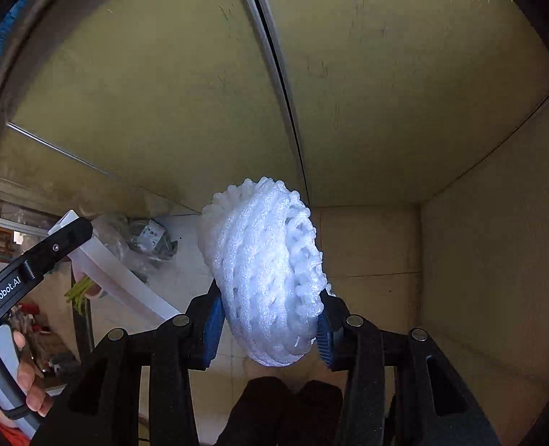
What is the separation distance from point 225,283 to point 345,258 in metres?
0.555

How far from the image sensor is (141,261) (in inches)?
25.31

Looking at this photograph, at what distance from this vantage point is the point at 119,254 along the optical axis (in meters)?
0.583

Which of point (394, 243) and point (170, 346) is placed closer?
point (170, 346)

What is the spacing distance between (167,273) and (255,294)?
74.7 cm

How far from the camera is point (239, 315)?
0.291 feet

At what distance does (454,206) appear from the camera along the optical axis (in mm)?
342

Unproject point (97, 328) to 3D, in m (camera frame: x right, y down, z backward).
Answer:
(-0.860, 0.521, -0.734)

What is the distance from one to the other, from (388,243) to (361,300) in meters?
0.179

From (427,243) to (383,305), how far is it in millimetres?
216

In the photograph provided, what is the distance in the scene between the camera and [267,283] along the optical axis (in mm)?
90

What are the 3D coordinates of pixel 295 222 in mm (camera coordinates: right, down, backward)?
(9, 0, -100)

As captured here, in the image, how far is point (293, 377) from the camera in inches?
22.50

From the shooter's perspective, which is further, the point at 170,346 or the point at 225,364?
the point at 225,364

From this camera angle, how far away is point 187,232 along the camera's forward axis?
721 mm

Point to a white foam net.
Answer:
(267, 274)

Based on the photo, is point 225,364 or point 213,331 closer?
point 213,331

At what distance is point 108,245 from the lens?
0.569m
